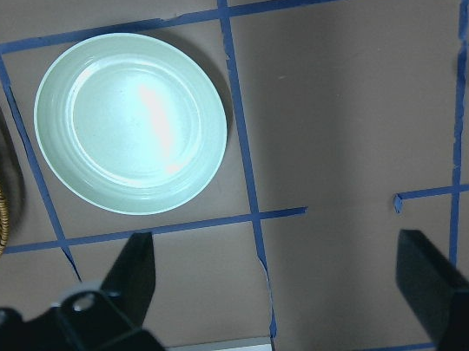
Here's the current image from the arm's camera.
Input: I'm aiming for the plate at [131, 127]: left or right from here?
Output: left
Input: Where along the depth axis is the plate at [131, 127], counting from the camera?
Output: 43.7cm
